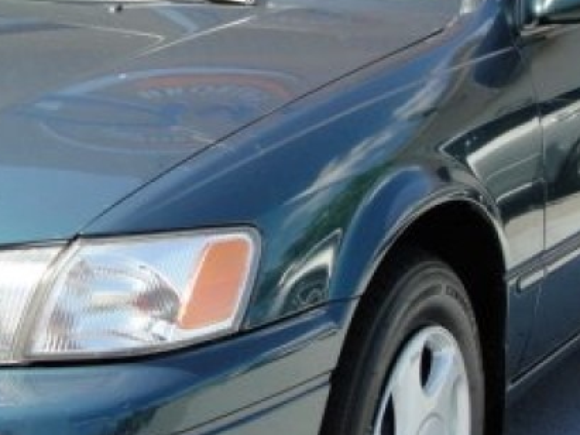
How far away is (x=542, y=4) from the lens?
322 cm

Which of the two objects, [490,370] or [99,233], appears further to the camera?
[490,370]

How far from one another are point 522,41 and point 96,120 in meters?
1.11

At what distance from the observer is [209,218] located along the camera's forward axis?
2.18 meters

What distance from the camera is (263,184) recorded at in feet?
7.45

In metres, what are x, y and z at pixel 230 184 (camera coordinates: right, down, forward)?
(-0.08, -0.05, 2.23)

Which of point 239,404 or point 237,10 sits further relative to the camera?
point 237,10

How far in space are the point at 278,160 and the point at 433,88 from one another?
55 cm

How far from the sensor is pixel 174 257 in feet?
6.99

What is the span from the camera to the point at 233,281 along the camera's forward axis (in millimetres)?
2173

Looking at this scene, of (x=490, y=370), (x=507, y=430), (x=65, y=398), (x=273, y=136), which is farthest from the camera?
(x=507, y=430)

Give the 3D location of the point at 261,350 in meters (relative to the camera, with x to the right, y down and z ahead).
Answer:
(-0.04, 0.18, 2.19)

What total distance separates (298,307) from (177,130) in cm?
32

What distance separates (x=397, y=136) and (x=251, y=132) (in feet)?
1.10

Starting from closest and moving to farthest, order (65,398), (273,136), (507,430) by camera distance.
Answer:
1. (65,398)
2. (273,136)
3. (507,430)

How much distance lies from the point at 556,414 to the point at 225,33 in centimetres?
180

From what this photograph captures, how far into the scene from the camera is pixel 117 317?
207 centimetres

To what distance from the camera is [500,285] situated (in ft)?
9.75

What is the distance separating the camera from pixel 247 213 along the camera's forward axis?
2.22 meters

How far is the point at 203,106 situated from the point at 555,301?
1.18 meters

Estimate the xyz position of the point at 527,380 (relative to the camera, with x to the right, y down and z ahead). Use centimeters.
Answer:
(48, 33, 329)

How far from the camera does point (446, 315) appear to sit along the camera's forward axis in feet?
9.00

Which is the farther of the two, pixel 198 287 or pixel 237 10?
pixel 237 10
